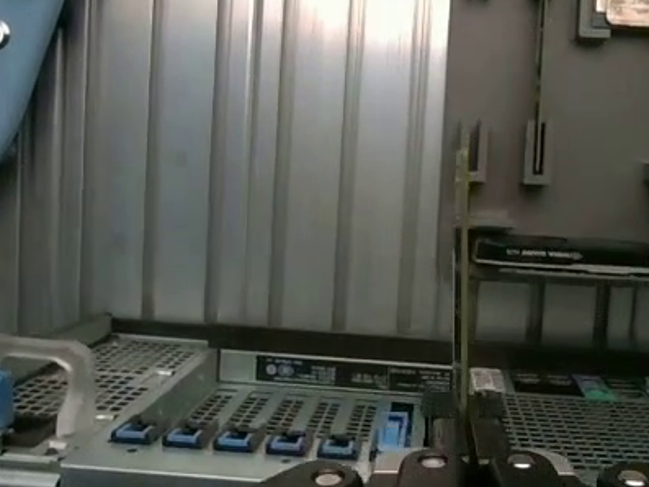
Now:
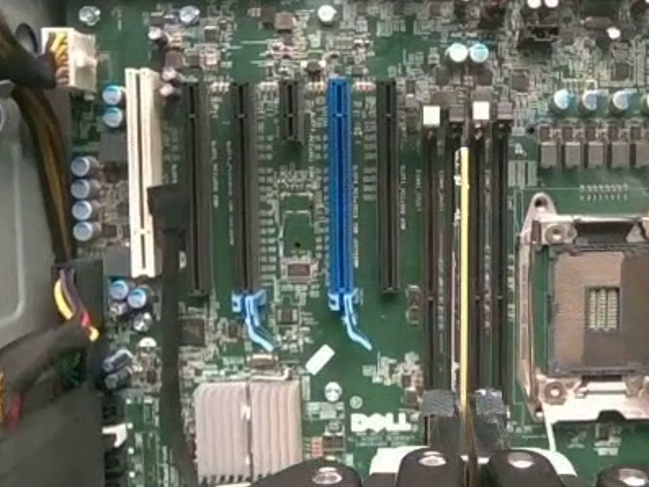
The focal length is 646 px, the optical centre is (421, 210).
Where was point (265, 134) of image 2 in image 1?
out of view
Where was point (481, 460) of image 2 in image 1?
on the gripper
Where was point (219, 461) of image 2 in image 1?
out of view
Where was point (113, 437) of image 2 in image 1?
out of view
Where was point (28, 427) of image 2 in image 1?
out of view
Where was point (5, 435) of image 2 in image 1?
out of view
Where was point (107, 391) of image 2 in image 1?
out of view
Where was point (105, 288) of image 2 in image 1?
out of view
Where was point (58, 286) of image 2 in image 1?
out of view
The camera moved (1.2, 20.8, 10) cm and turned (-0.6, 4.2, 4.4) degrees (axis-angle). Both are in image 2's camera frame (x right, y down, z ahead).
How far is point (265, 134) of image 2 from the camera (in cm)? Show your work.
In image 1: out of view, so can't triangulate
Depth by eye ≈ 28.0 cm
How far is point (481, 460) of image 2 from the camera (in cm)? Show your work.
In image 1: it moves with the camera, so can't triangulate
Depth by eye ≈ 11.9 cm
